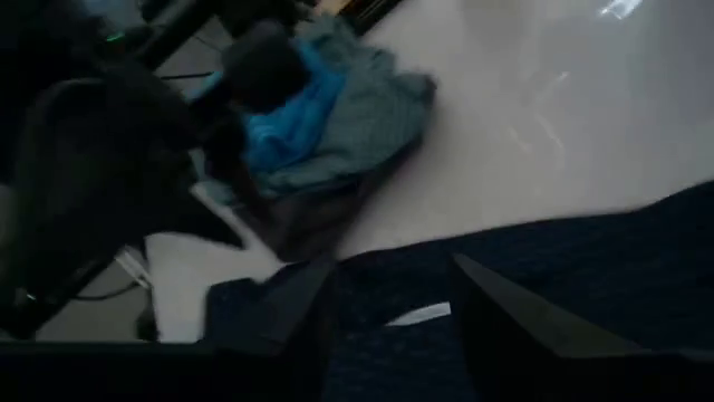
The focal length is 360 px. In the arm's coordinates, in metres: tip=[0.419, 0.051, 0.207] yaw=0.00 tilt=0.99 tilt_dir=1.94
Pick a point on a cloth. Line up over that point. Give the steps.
Cloth: at (580, 257)
Spot straight below the gripper: (510, 355)
Gap right in the picture ≈ 0.065 m
Gap up in the picture ≈ 0.066 m
Picture right, in the arm's axes = (cos(yaw), sin(yaw)) = (cos(0.00), sin(0.00)) = (1.000, 0.000)
Picture up, in the arm's axes = (-sin(yaw), cos(yaw)) = (0.000, 1.000)
Move = gap right × picture right + gap up × picture up = 0.065 × (1.000, 0.000) + 0.066 × (0.000, 1.000) = (0.065, 0.066) m
New position = tip + move = (0.419, 0.051) + (0.065, 0.066) = (0.484, 0.117) m
Distance to move = √(0.065² + 0.066²) = 0.093 m
Already lined up (within 0.02 m)? 0.093 ≥ 0.02, so no
